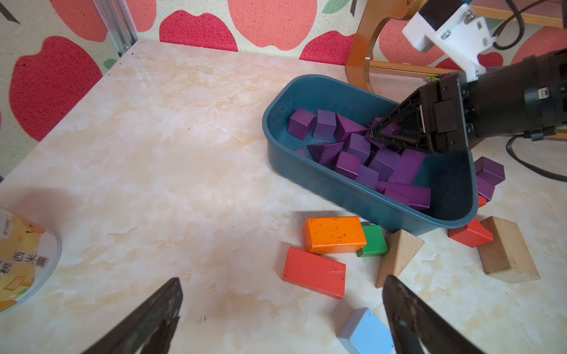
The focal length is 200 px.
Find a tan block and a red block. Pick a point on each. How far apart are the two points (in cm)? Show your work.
Tan block: at (404, 245), depth ≈ 20.4 cm
Red block: at (314, 272), depth ≈ 19.5 cm
Gap across the image ≈ 9.7 cm
Depth gap = 20.4 - 19.5 = 0.9 cm
Total distance = √(gap across the image² + depth gap²) = √(9.7² + 0.9²) = 9.7 cm
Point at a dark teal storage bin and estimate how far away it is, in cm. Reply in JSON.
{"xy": [446, 173], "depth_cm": 25.5}
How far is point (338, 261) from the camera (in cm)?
21.7
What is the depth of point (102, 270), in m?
0.19
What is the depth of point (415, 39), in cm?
19.3
